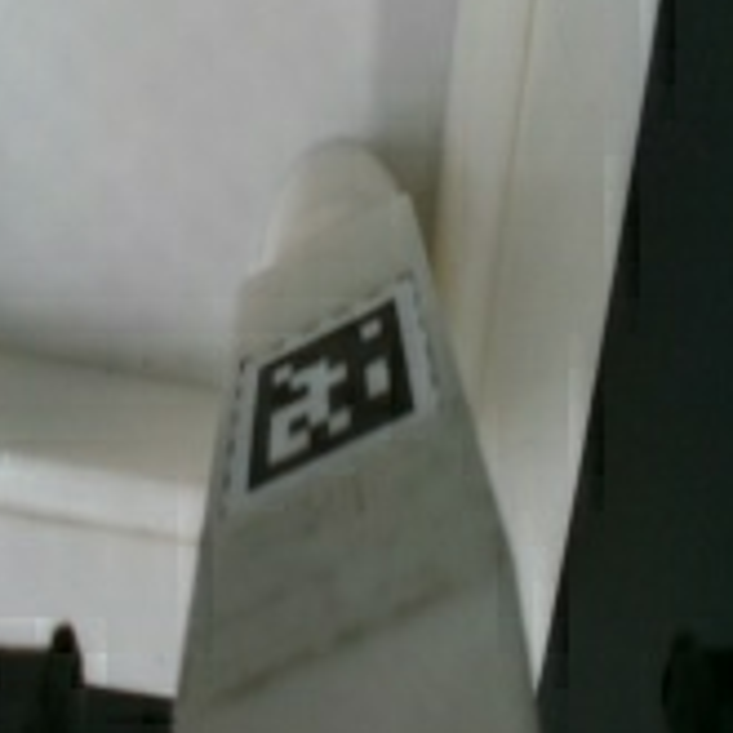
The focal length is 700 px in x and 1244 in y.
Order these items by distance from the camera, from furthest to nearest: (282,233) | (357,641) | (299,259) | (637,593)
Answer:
1. (637,593)
2. (282,233)
3. (299,259)
4. (357,641)

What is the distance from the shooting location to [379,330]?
0.301ft

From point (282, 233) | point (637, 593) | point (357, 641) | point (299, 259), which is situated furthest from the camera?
point (637, 593)

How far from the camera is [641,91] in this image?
0.394 ft

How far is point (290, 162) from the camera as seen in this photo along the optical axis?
0.143 m

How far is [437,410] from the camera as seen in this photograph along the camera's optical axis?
0.253 ft

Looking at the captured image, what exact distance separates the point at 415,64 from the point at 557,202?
34 millimetres

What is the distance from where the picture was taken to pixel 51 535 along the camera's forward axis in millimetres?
129

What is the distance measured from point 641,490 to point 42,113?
0.142 m

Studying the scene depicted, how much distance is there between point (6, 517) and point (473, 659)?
100 millimetres

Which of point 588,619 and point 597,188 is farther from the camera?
point 588,619

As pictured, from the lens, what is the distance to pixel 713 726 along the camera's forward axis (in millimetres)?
79

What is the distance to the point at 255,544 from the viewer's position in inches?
2.88

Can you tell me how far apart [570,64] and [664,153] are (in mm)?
45

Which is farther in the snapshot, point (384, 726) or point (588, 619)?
point (588, 619)

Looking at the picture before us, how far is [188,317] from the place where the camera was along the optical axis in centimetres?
14.8

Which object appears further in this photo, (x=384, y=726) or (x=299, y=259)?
(x=299, y=259)

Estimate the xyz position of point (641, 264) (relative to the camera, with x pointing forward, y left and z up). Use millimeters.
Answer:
(158, -60, 13)

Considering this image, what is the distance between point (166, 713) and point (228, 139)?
3.32 inches

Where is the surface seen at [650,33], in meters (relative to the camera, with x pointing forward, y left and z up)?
(0.118, -0.047, 0.031)

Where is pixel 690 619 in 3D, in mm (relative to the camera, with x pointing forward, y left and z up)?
(181, -80, -35)

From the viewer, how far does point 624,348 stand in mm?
163

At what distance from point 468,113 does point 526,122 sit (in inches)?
0.43
